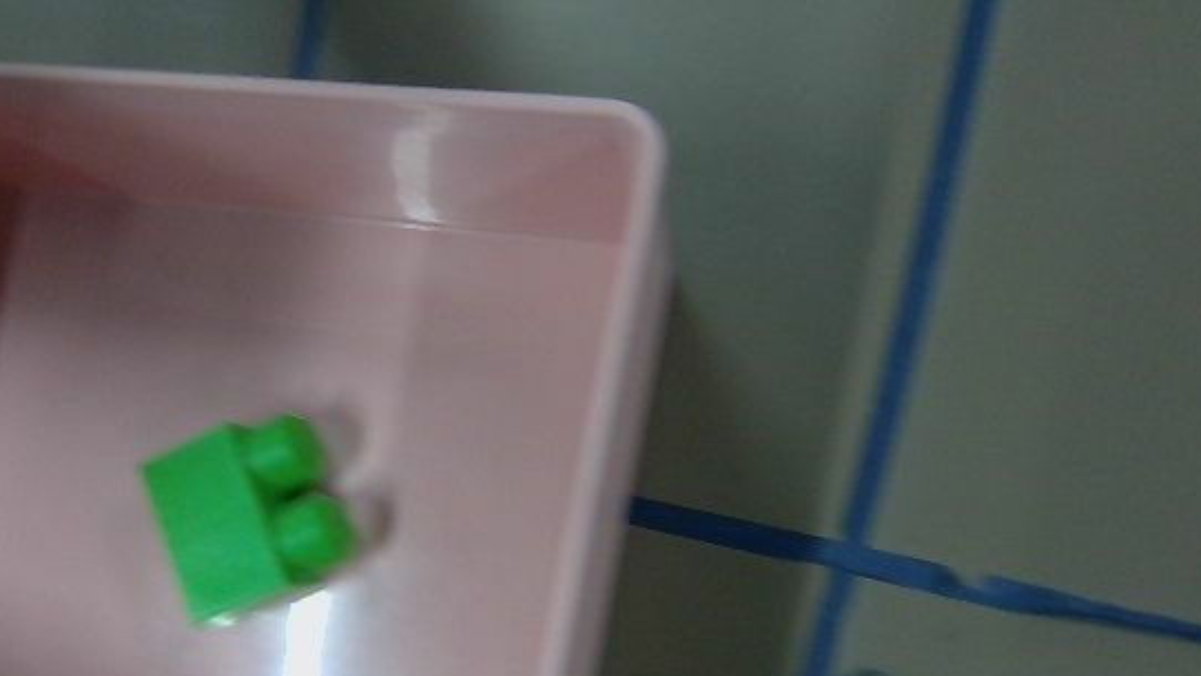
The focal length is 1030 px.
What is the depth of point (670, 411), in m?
0.352
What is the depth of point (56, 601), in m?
0.410
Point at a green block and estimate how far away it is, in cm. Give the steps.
Pixel: (249, 539)
Edge pixels: (217, 429), (279, 593)
Size in the image = √((279 − 217)² + (593 − 429)²) = 175 px
Actual size ≈ 6.0 cm
Distance from the camera = focal length × actual size / size in the image = 1030 × 6.0 / 175 = 35.3 cm
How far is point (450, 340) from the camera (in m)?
0.370
